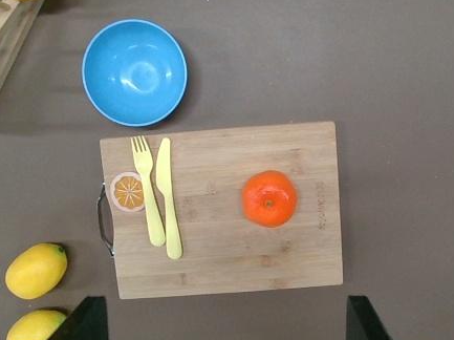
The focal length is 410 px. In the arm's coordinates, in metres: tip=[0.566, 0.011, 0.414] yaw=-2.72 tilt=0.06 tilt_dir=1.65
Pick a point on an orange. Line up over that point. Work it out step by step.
Orange: at (267, 193)
Where the gripper would land: (252, 153)
Offset right in the image ≈ 0.019 m
Offset up in the image ≈ -0.043 m
Image right, in the arm's axes = (cos(yaw), sin(yaw)) = (cos(-2.72), sin(-2.72)) = (-0.912, -0.409)
Image up, in the arm's axes = (-sin(yaw), cos(yaw)) = (0.409, -0.912)
Move = offset right × image right + offset up × image up = 0.019 × (-0.912, -0.409) + (-0.043) × (0.409, -0.912) = (-0.035, 0.031) m
Target = tip + move = (0.566, 0.011) + (-0.035, 0.031) = (0.531, 0.042) m
Distance to move = √((-0.035)² + 0.031²) = 0.047 m
Lined up before moving (within 0.02 m)? 0.047 ≥ 0.02, so no
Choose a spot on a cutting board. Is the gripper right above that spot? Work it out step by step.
Cutting board: at (233, 254)
Where the gripper would land: (252, 153)
Offset right in the image ≈ -0.031 m
Offset up in the image ≈ -0.146 m
Image right, in the arm's axes = (cos(yaw), sin(yaw)) = (cos(-2.72), sin(-2.72)) = (-0.912, -0.409)
Image up, in the arm's axes = (-sin(yaw), cos(yaw)) = (0.409, -0.912)
Move = offset right × image right + offset up × image up = -0.031 × (-0.912, -0.409) + (-0.146) × (0.409, -0.912) = (-0.031, 0.146) m
Target = tip + move = (0.566, 0.011) + (-0.031, 0.146) = (0.535, 0.157) m
Distance to move = √((-0.031)² + 0.146²) = 0.149 m
Lined up (within 0.02 m)? 0.149 ≥ 0.02, so no
